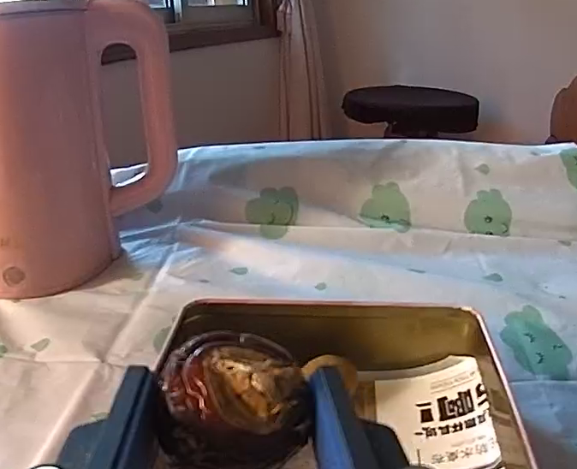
**Need to know if the spot at pixel [266, 274] is further from the camera than the spot at pixel [261, 32]. Answer in JSON.**
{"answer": false}

**From where the camera stands, is the spot at pixel [44, 246] or the spot at pixel [186, 70] closer? Answer in JSON.**
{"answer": "spot at pixel [44, 246]"}

**Is the spot at pixel [264, 307] less than 200 millimeters out from the lens? Answer in JSON.**
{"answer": false}

**Estimate the distance that separates the spot at pixel [186, 70] and the spot at pixel [264, 307]. (Unit: mm) Answer in JSON.**
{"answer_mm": 1624}

**Would you say the spot at pixel [355, 259] lies more than 890 millimeters from where the camera is? Answer in JSON.**
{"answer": false}

**How far does the spot at pixel [502, 74] lie from the point of view of this shot (mm)? Answer in JSON.**
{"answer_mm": 2314}

**how far away is the spot at pixel [266, 274] from the spot at pixel [355, 259]
(Unit: mm) Answer in JSON.**
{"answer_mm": 65}

